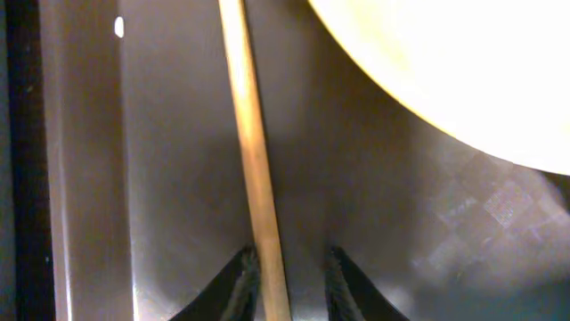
Q: Please compute the straight-line distance between the wooden chopstick seen at (x=255, y=160) and point (x=32, y=158). Give it in centimetres. No need to be exact.
A: 7
Q: distance point (x=496, y=48) and point (x=459, y=178)
Give it in centimetres. No need to be exact.
A: 4
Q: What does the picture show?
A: A close-up of a long, thin, tan stick on a dark surface, with dark gripper tips at the bottom edge and a pale, curved object at the upper right.
Q: If I drew a straight line from point (x=438, y=290) to point (x=1, y=168), how long would it be (centimetres)? No need to be exact.
A: 15
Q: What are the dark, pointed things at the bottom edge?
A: The gripper's fingertips.
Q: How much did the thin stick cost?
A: Can't tell from the photo.
Q: Depth reading at point (x=1, y=168) (centimetres)? No need to be exact.
A: 9
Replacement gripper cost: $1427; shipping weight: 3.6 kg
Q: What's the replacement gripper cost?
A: $1427
